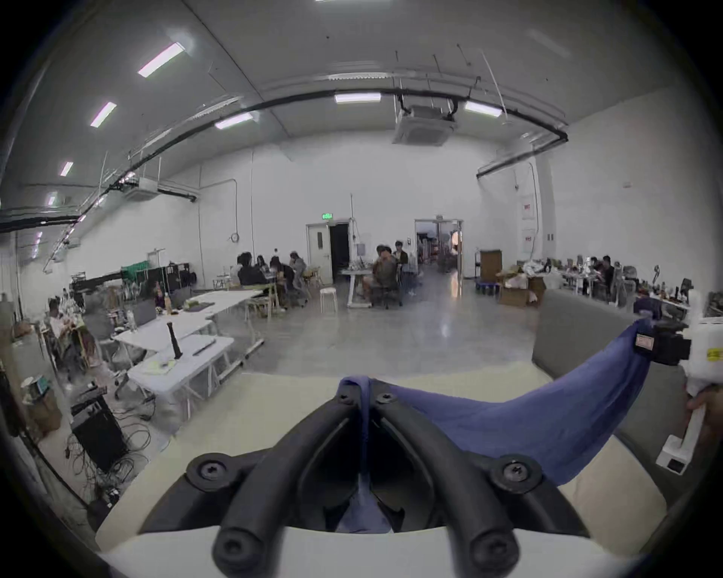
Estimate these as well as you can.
Input: For this photo, is the point at 379,200 or the point at 426,127 closer to the camera?
Output: The point at 426,127.
Input: From the camera's point of view, is the point at 502,401 or the point at 463,373 farther away?
Output: The point at 463,373.
Input: How much is the distance from the point at 426,127 to the point at 502,401, in feet?
Output: 12.7 ft.
